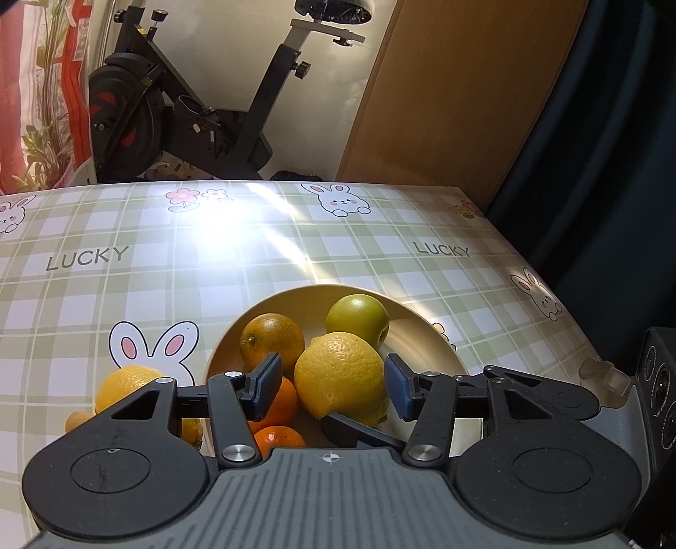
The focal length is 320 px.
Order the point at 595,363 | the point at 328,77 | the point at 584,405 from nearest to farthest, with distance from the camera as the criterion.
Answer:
the point at 584,405
the point at 595,363
the point at 328,77

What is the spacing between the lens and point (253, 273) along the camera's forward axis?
0.907ft

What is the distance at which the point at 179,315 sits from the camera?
22.6cm

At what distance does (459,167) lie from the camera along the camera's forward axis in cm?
53.5

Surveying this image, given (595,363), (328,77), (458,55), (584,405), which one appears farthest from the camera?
(328,77)

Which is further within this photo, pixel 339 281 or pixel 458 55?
pixel 458 55

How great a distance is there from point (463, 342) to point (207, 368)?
228 mm

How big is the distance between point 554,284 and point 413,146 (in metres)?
0.349

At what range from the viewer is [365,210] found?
397mm

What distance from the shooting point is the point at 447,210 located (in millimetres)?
468

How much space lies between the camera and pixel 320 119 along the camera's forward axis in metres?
1.173

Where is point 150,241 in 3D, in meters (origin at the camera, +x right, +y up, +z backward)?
(-0.175, 0.042, -0.268)

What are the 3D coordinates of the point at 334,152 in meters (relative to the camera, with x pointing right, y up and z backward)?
(0.013, 0.589, -1.319)

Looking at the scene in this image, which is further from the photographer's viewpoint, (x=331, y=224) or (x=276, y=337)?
(x=331, y=224)

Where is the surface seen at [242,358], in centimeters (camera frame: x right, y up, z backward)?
(-5.9, -4.8, -20.0)

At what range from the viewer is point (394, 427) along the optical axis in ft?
0.668

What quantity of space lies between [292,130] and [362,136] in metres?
0.759

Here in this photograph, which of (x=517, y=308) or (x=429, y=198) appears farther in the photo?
(x=429, y=198)

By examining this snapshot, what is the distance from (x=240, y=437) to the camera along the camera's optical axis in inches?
2.62

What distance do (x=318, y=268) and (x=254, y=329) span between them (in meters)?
0.125

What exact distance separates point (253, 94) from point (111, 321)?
115.8cm

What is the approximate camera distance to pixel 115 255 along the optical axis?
0.245 metres

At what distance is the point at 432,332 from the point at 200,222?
247mm
